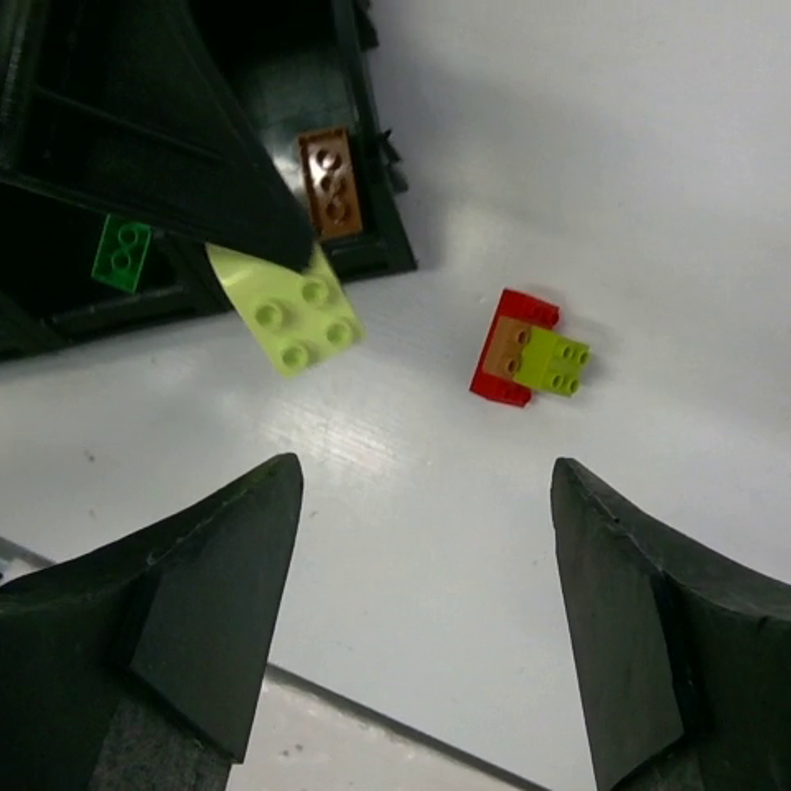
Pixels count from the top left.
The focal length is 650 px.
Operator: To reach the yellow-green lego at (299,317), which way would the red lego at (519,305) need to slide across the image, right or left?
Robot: left
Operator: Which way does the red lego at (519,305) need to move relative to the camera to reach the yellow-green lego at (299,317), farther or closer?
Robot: closer
